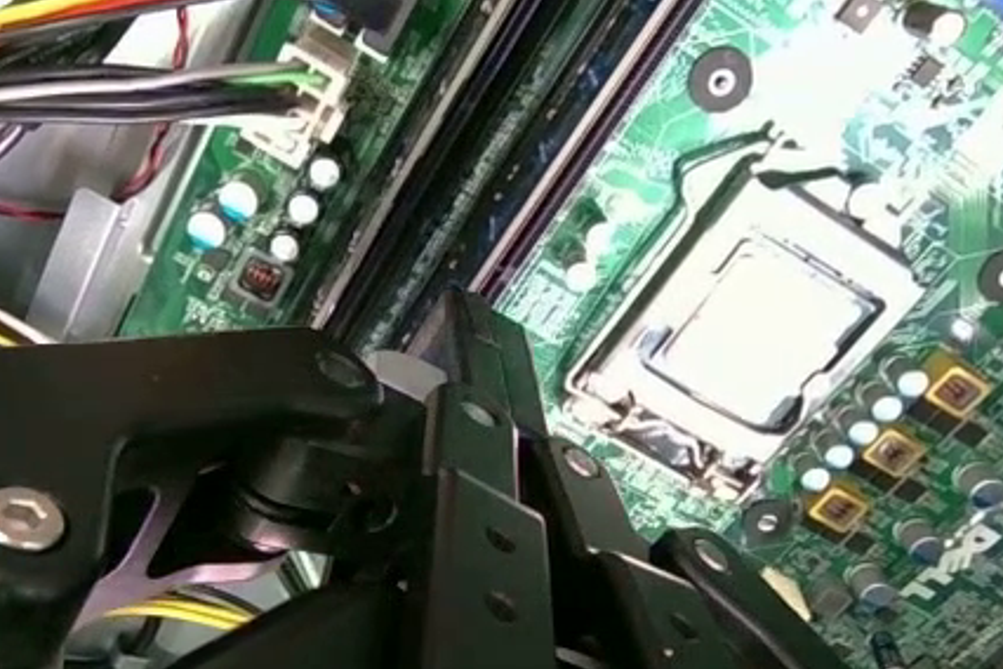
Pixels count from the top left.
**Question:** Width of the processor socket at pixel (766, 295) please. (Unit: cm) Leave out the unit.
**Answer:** 5.0

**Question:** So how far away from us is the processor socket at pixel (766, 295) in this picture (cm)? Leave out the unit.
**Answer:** 19.2

